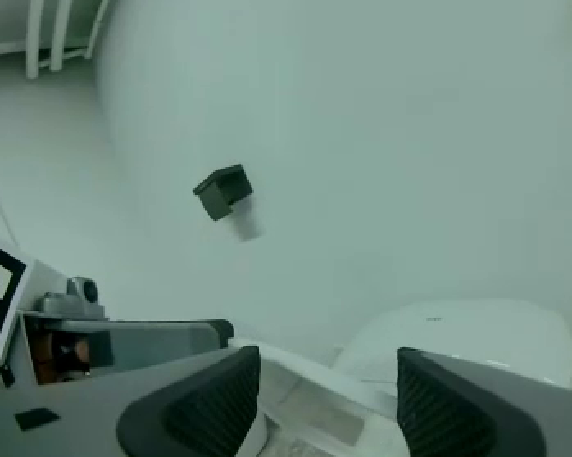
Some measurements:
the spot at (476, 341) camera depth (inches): 10
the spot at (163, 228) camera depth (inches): 54
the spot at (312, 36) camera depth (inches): 20
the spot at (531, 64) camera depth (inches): 10
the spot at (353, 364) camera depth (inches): 15
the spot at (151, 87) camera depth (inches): 40
